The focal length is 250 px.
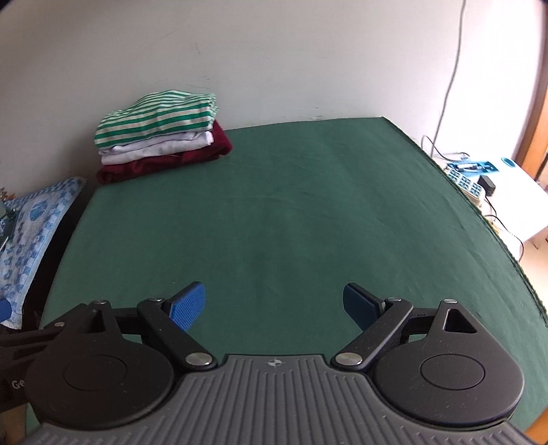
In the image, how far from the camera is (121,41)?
1.288 ft

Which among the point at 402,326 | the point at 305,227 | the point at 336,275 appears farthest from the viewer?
the point at 305,227

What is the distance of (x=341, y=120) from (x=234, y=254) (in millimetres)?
501

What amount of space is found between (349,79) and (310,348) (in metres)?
0.634

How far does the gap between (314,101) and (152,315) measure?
2.157 ft

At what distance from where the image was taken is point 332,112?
0.640m

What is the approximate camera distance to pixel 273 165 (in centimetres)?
48.3

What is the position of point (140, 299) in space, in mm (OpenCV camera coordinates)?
(-176, 97, 287)

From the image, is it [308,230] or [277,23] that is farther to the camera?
[277,23]

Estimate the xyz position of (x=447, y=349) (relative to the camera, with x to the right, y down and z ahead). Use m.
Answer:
(0.048, 0.035, 0.053)

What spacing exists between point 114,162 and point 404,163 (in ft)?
2.005

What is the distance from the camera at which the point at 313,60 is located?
52.9 cm

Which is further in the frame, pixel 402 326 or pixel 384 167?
pixel 384 167

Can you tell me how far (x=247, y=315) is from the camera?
10.77 inches

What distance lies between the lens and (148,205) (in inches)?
16.36

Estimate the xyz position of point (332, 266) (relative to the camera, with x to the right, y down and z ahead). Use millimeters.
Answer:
(72, 53, 317)

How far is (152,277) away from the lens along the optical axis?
12.27 inches

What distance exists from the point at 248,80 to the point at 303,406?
0.639m

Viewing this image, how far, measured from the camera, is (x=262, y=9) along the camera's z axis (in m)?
0.421

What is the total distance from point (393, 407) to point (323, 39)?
0.674m

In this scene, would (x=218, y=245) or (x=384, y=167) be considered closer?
(x=218, y=245)

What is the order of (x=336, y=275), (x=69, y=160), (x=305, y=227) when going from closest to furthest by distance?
(x=336, y=275)
(x=305, y=227)
(x=69, y=160)

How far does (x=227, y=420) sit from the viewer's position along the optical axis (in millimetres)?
37
